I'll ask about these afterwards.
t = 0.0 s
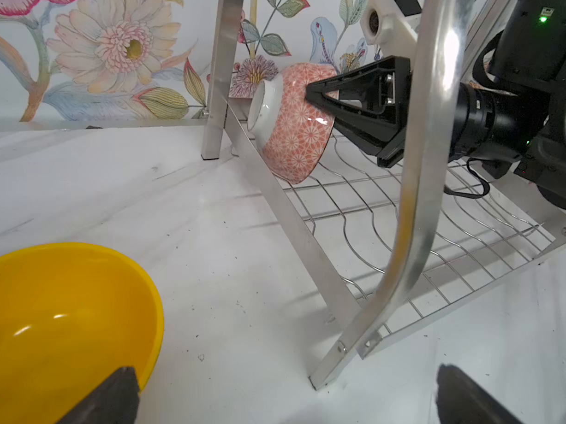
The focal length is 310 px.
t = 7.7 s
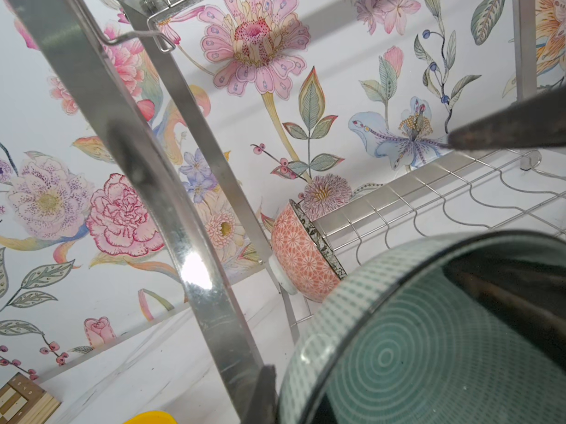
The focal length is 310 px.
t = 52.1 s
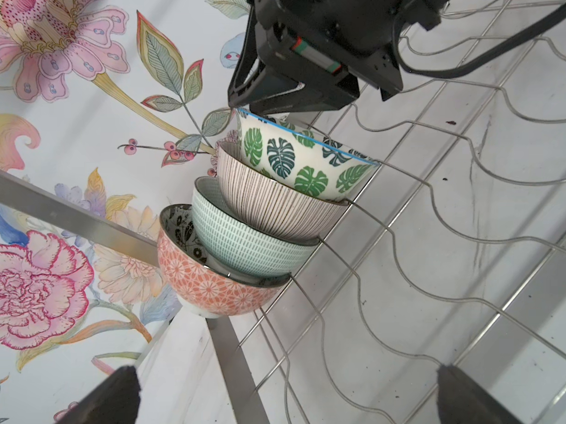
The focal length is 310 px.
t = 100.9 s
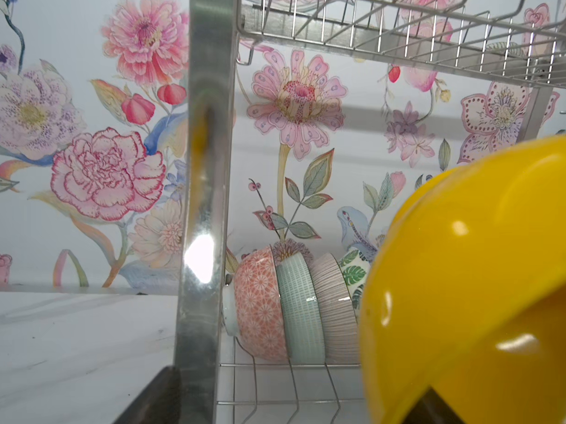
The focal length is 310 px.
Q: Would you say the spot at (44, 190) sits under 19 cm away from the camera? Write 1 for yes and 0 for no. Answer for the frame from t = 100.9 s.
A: 0
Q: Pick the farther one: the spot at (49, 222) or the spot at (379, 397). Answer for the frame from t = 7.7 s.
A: the spot at (49, 222)
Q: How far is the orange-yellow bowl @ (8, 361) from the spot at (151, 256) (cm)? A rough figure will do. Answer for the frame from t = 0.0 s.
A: 11 cm
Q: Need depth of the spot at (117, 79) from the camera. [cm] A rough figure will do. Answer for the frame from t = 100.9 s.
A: 44 cm
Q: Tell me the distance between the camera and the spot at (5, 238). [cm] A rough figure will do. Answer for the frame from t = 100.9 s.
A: 47 cm
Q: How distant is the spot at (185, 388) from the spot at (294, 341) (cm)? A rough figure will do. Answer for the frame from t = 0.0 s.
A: 9 cm
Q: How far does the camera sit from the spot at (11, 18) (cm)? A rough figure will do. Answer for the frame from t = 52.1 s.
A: 30 cm
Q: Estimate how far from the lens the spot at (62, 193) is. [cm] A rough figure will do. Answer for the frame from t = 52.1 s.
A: 38 cm
